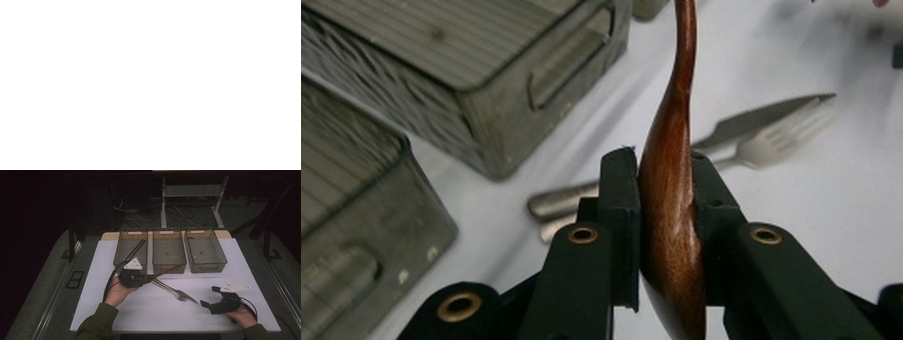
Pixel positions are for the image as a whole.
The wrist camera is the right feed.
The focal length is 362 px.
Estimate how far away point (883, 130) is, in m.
0.259
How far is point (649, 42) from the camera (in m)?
0.291
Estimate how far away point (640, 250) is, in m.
0.081
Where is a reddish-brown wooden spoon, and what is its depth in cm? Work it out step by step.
Position in the image: (671, 206)
Edges: (643, 156), (693, 154)
Size in pixels = sqrt((693 - 643)^2 + (156 - 154)^2) = 50 px
Actual size ≈ 1.2 cm
Distance from the camera = focal length * actual size / size in pixels = 362 * 1.2 / 50 = 8.7 cm
